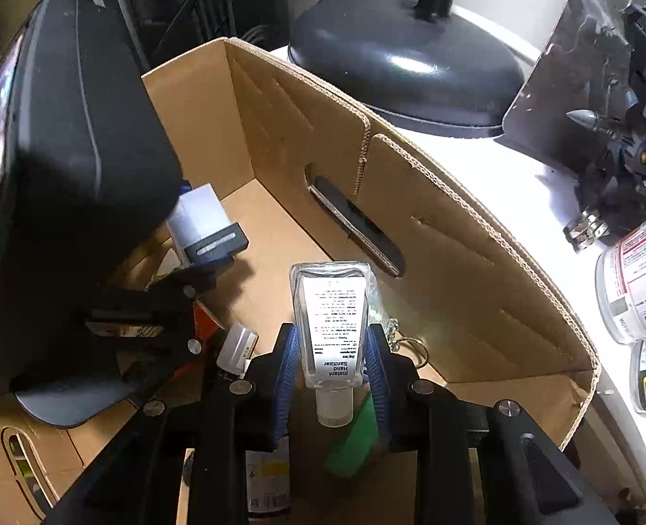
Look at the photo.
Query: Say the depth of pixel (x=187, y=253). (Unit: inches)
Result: The camera is 6.3in from pixel (x=187, y=253).
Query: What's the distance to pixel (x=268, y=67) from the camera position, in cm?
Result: It's about 12.9cm away.
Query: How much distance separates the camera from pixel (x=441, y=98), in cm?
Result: Around 10.8cm.
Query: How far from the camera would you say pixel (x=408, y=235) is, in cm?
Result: That's 13.1cm.
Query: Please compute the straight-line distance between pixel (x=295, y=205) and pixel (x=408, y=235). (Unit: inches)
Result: About 4.9in apart.
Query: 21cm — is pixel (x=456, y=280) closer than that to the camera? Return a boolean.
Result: true
